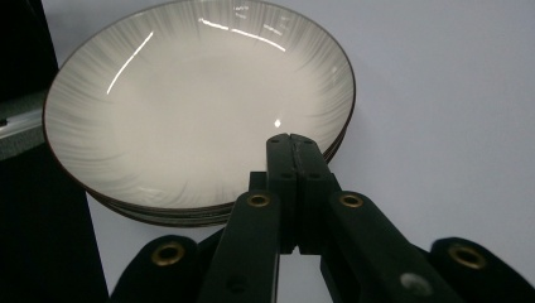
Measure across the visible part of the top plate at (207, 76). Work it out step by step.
Actual size ≈ 18.6 cm
Edges: (66, 168), (325, 33)
Size in the image = sqrt((325 - 66)^2 + (168 - 33)^2) = 292 px
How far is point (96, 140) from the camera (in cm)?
17.6
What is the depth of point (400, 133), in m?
0.201
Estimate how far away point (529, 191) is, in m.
0.174
